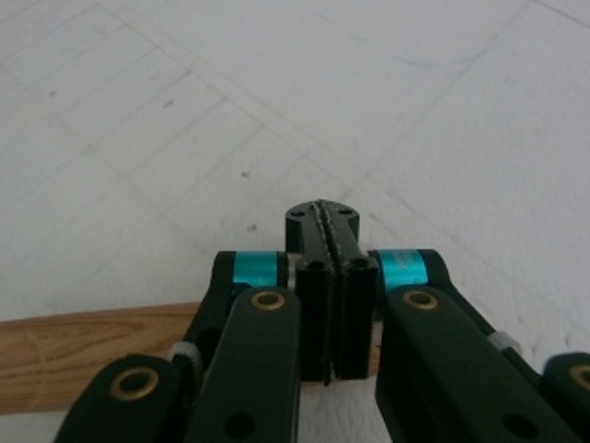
The handle @ [72, 360] appears at a camera distance of 8 centimeters.
The spot at pixel [541, 235] appears at a camera distance of 13 centimeters.
The photo places the spot at pixel [552, 19] at a depth of 17 centimeters.
The camera is separated from the spot at pixel [124, 154] by 13 centimeters.
Looking at the spot at pixel [172, 139] and the spot at pixel [365, 32], the camera sits closer to the spot at pixel [172, 139].
The camera sees the spot at pixel [443, 152] at a depth of 14 centimeters.
The vector from the spot at pixel [172, 139] to the handle @ [72, 360] has a length of 8 centimeters.
Measured in 3D, the distance from the spot at pixel [443, 152] to the spot at pixel [541, 235] is 4 centimeters.
